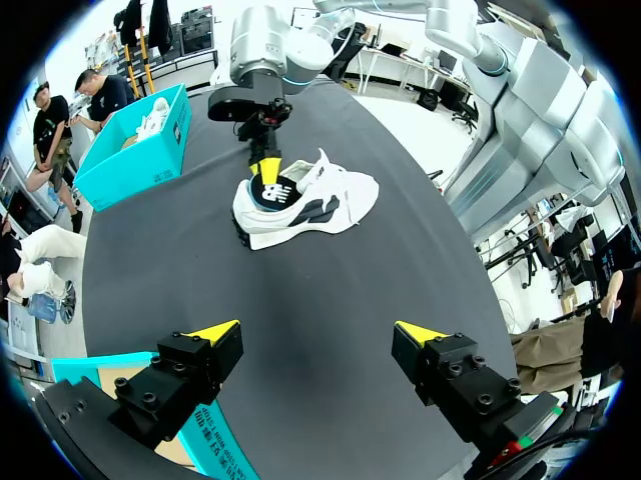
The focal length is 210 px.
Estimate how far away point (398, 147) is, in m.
0.59
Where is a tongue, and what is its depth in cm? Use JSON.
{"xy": [316, 170], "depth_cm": 29.8}
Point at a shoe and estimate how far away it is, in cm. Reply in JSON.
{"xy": [337, 195], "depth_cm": 36.1}
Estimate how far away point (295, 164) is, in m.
0.33
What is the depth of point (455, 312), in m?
0.36
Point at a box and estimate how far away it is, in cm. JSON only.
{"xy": [145, 167], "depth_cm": 33.7}
